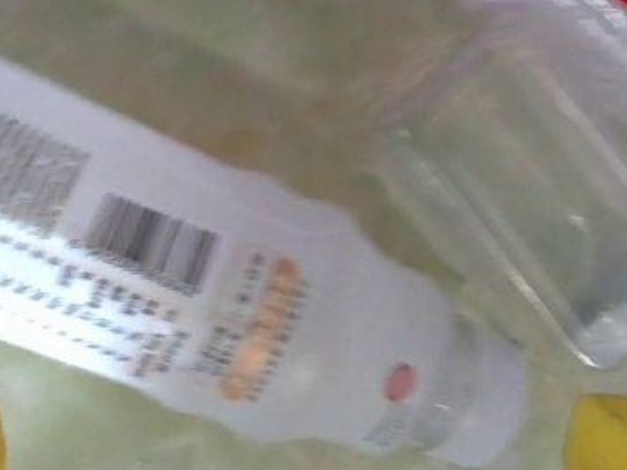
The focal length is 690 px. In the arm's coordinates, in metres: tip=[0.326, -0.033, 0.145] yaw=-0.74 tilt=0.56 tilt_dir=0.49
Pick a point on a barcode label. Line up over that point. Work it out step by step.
Barcode label: pixel (118, 257)
Where the gripper would land: (225, 302)
Error right in the image: about -0.025 m
Error up in the image: about 0.011 m
Image right, in the arm's axes = (cos(yaw), sin(yaw)) = (cos(-0.74), sin(-0.74)) = (0.738, -0.674)
Image up, in the arm's axes = (-sin(yaw), cos(yaw)) = (0.674, 0.738)
Move = error right * image right + error up * image up = -0.025 * (0.738, -0.674) + 0.011 * (0.674, 0.738) = (-0.011, 0.025) m
New position = tip + move = (0.326, -0.033) + (-0.011, 0.025) = (0.315, -0.008) m
Distance to move = sqrt((-0.011)^2 + 0.025^2) = 0.027 m
Lined up before moving (within 0.02 m)? 0.027 >= 0.02, so no
